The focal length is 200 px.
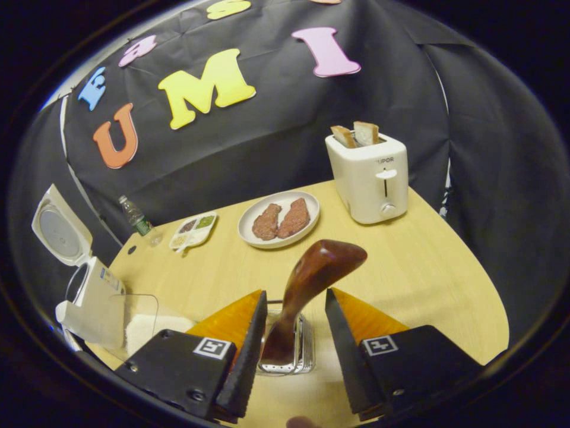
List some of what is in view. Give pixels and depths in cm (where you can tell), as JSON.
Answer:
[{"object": "small seasoning dish", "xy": [193, 230], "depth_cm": 55.7}, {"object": "bottle", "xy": [137, 220], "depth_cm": 51.9}, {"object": "clear chopstick holder", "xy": [303, 353]}, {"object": "white toaster", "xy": [369, 175], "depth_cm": 29.7}, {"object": "dark wooden spoon", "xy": [318, 267]}, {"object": "open rice cooker", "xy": [92, 297]}]

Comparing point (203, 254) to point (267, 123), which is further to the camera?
point (267, 123)

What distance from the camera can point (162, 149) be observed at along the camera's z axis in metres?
0.635

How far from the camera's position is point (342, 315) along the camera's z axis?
0.100 metres

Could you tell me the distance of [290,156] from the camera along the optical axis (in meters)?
0.665

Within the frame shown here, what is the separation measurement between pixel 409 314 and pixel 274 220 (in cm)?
37.3

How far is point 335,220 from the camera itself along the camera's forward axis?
41.9cm

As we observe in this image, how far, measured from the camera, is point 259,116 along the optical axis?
0.585 m

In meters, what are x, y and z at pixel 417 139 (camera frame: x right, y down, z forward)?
(0.536, -0.351, 0.585)

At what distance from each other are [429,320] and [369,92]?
758 millimetres

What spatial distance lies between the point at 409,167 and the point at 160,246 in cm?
103.7

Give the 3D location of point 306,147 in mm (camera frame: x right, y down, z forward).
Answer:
(74, -270, 646)

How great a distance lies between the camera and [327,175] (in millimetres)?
704

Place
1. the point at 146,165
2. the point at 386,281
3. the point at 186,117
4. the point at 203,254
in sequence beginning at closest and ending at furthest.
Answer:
the point at 386,281
the point at 203,254
the point at 186,117
the point at 146,165

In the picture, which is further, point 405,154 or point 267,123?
point 267,123

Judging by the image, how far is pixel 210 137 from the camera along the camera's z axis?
0.623m

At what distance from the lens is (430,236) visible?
0.919ft

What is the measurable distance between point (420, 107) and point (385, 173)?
59.0cm
